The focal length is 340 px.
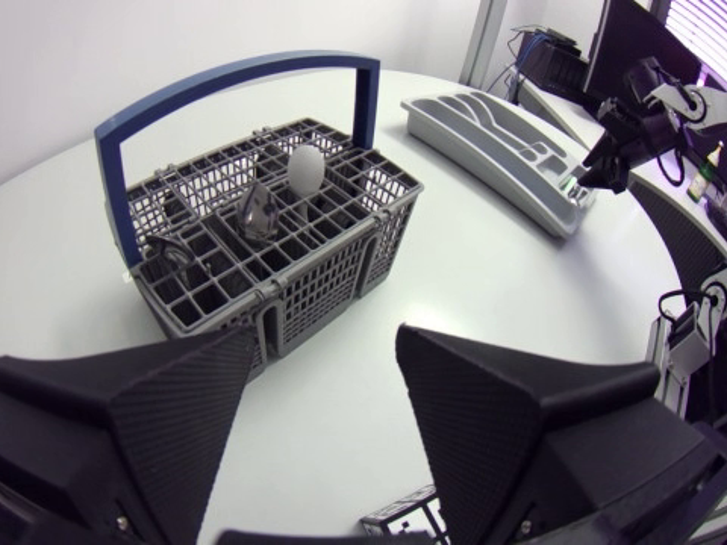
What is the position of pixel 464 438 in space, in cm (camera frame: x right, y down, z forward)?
(2.2, 3.6, 6.6)

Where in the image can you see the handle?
(230,73)

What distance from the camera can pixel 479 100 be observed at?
642 mm

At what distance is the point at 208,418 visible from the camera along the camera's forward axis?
0.229 ft

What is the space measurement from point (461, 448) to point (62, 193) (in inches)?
21.93

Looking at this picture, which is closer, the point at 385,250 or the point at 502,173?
the point at 385,250

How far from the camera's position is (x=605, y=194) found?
0.623 meters

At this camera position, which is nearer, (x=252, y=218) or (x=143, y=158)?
(x=252, y=218)

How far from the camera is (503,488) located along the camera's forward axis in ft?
0.165

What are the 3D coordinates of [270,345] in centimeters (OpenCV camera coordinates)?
(-7.4, 6.0, 26.6)

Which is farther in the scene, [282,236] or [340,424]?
[340,424]

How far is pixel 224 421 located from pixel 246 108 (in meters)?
0.618

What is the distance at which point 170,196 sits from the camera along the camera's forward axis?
221 millimetres

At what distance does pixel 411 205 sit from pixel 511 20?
1695 millimetres

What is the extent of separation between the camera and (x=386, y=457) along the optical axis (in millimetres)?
247

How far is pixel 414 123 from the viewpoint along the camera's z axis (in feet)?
1.822

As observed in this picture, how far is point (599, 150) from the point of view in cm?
44.3

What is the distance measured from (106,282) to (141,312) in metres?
0.063
